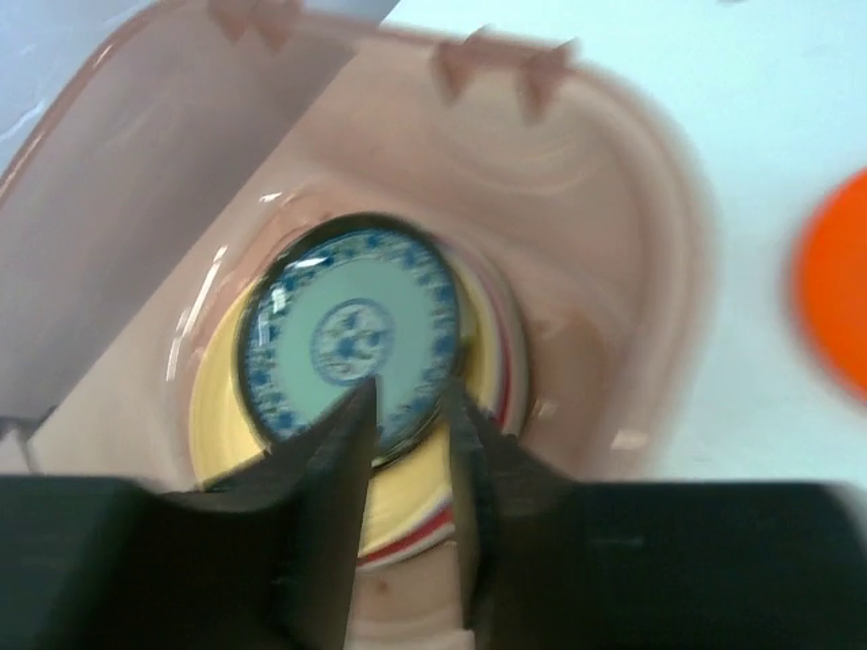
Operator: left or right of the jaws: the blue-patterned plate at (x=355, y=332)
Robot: left
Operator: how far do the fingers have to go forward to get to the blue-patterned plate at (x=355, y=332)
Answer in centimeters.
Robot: 11.4
